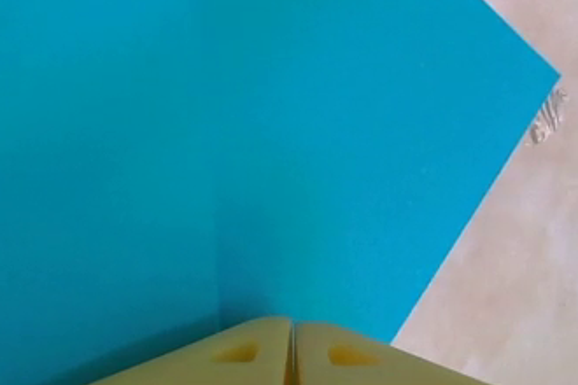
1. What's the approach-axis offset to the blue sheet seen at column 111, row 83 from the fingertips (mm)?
12 mm
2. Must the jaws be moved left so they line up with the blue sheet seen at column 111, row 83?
Yes
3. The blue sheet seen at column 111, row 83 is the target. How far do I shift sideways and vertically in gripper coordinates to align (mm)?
24 mm left, 35 mm up
